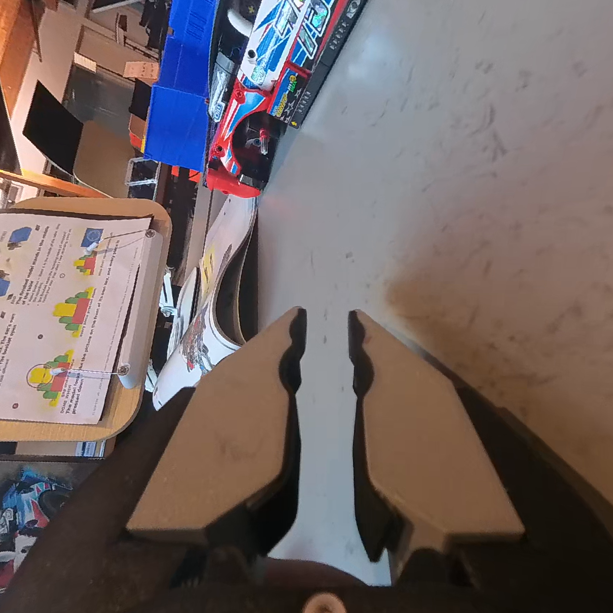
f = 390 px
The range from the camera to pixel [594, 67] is 10 centimetres.
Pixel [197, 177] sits 222 centimetres from the camera.
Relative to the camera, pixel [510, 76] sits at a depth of 12 centimetres.
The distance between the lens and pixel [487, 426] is 8 centimetres.
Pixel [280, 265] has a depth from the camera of 28 centimetres.
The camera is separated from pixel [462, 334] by 11 centimetres.
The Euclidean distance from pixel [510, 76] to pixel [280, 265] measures 18 centimetres.
